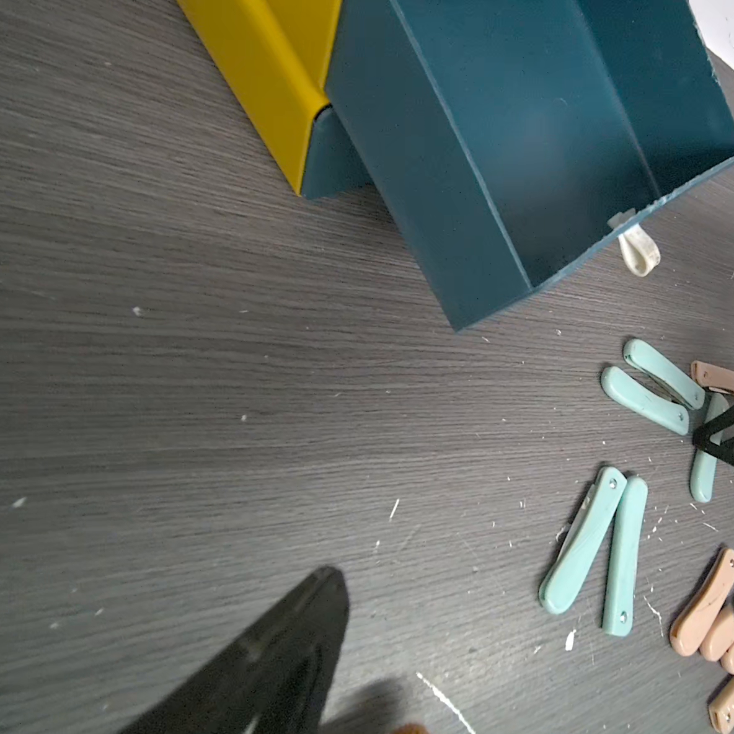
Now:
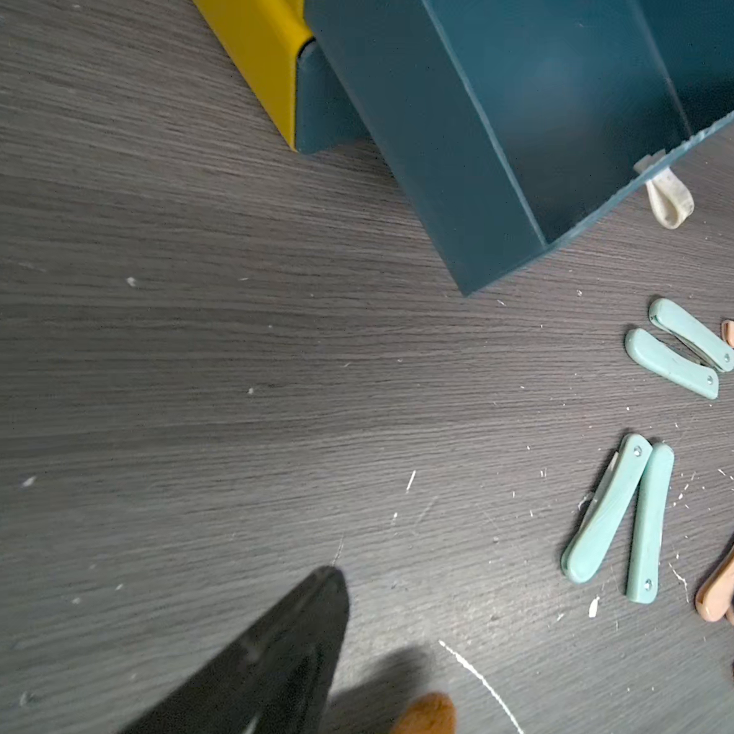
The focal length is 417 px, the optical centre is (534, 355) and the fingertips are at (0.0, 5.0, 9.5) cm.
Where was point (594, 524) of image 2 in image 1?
[570, 555]
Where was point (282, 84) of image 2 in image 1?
[296, 140]
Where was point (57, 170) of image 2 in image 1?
[77, 206]
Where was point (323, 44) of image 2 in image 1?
[338, 109]
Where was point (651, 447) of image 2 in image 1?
[626, 480]
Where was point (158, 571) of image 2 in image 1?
[140, 596]
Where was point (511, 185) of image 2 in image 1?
[500, 233]
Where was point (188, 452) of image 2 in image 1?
[179, 476]
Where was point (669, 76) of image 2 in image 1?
[639, 145]
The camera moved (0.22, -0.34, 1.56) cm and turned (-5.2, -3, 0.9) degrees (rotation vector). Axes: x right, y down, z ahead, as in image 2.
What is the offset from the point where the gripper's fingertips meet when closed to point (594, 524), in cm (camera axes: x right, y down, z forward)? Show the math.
Same point in image 1: (570, 555)
Lens distortion: small, but non-square pixels can throw off triangulation
Depth by eye ≈ 25.4 cm
Right of the camera ≈ 3.6 cm
Down from the camera ≈ 9.6 cm
From the fingertips = (right, down, depth) - fingertips = (3.6, 9.6, 25.4) - (0.0, 5.0, 9.5) = (3.6, 4.6, 15.9) cm
Between the fingers? no
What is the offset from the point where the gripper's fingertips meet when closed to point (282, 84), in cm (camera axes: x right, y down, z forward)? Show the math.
Same point in image 1: (296, 140)
Lens distortion: small
Corrected for the turn = (296, 140) rotated by (5.2, 3, -0.9) degrees = (309, 101)
Parallax in x = 309 - 282 = 27 px
Pixels from centre = 309 - 534 = -225 px
Depth = (focal length × move right - pixels from centre × move ahead) / parallax = (417 × 0.22 - (-225) × 1.56) / 27 = (91.74 - (-351)) / 27 = 442.74 / 27 = 16.4 cm
Right of the camera ≈ -10.0 cm
Down from the camera ≈ -10.0 cm
From the fingertips = (right, down, depth) - fingertips = (-10.0, -10.0, 16.4) - (0.0, 5.0, 9.5) = (-10.0, -15.0, 6.9) cm
Between the fingers? no
